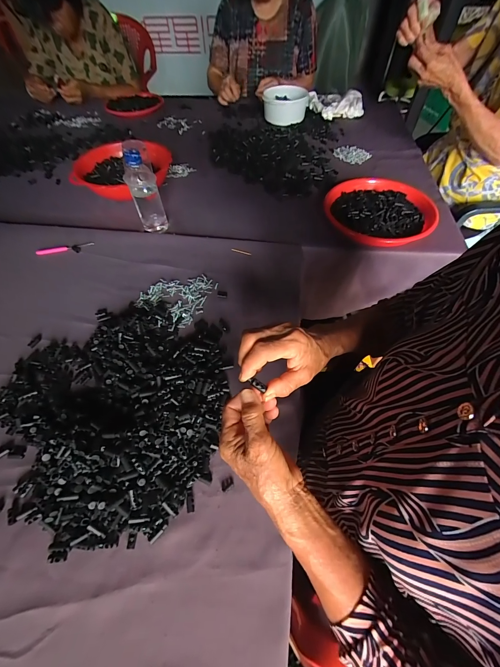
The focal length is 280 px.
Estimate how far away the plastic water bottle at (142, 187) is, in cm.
61.0
